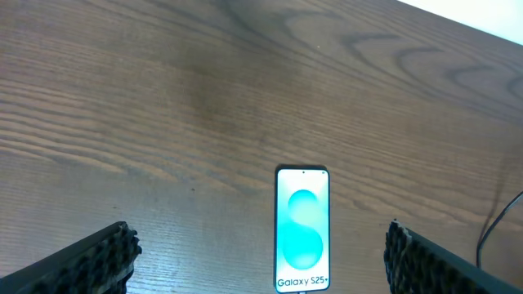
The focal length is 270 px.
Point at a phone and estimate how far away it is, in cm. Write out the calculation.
Pixel: (302, 180)
Edge pixels: (274, 228), (329, 228)
Size in pixels = 329 − 274 = 55 px
Real size ≈ 7.5 cm
Distance = focal length × real size ÷ size in pixels = 270 × 7.5 ÷ 55 = 36.8 cm
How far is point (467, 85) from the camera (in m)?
0.46
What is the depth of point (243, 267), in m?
0.33
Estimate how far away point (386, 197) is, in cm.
39.1
